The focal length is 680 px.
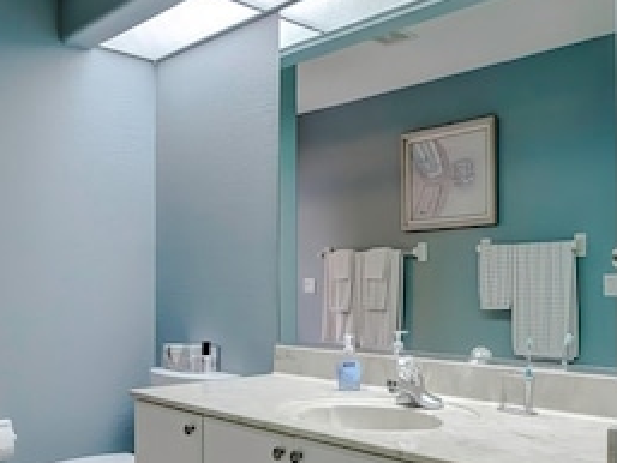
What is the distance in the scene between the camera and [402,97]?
2283 mm

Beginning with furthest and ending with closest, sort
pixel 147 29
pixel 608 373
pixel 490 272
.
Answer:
1. pixel 147 29
2. pixel 490 272
3. pixel 608 373

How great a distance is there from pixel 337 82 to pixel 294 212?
19.4 inches

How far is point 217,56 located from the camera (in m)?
2.98

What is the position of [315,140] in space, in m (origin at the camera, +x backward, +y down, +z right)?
(-2.55, -0.32, 0.05)

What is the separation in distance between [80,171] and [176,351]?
34.0 inches

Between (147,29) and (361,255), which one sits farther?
(147,29)

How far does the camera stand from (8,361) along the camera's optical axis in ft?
9.35

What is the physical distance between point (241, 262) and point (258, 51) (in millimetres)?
819

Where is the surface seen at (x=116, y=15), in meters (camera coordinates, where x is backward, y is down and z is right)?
(-2.75, -0.79, -0.68)

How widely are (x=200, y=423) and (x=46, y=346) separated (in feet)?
4.17

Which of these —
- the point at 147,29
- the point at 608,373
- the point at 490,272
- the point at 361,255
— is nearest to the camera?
the point at 608,373

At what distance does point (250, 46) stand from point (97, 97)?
2.63ft

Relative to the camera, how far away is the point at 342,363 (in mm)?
2214

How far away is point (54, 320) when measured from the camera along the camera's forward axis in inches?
117

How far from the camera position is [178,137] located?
10.4 feet

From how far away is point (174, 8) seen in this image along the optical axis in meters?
2.74

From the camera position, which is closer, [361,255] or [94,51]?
[361,255]

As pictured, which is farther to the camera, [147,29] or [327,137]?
[147,29]

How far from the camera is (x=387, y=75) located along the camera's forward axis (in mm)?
2343

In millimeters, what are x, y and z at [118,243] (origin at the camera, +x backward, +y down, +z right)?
(-3187, 68, -806)

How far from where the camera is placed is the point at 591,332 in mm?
1661

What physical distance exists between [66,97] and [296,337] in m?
1.45
